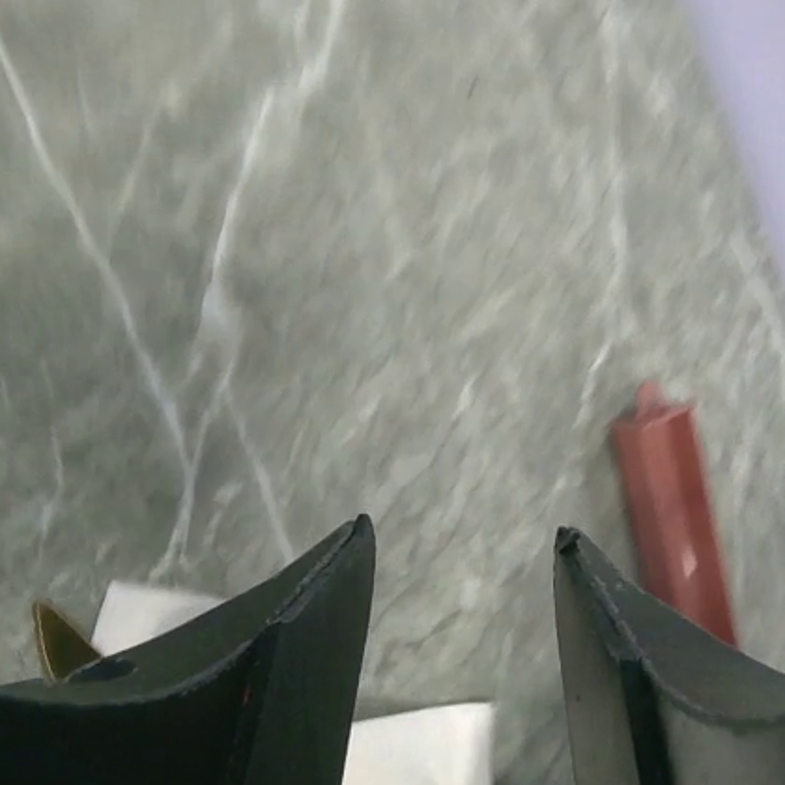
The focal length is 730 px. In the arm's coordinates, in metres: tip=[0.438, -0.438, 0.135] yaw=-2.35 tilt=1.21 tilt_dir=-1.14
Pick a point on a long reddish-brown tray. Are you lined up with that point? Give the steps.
Long reddish-brown tray: at (662, 466)
Going straight down, the gripper lands at: (234, 553)
Offset right in the picture ≈ 0.207 m
Offset up in the picture ≈ 0.051 m
Picture right, in the arm's axes = (cos(yaw), sin(yaw)) = (cos(-2.35), sin(-2.35)) = (-0.703, -0.711)
Picture up, in the arm's axes = (-sin(yaw), cos(yaw)) = (0.711, -0.703)
Move = offset right × picture right + offset up × picture up = 0.207 × (-0.703, -0.711) + 0.051 × (0.711, -0.703) = (-0.109, -0.183) m
Target = tip + move = (0.438, -0.438) + (-0.109, -0.183) = (0.329, -0.621) m
Length of the move = √((-0.109)² + (-0.183)²) = 0.213 m
Lined up (within 0.02 m)? 0.213 ≥ 0.02, so no
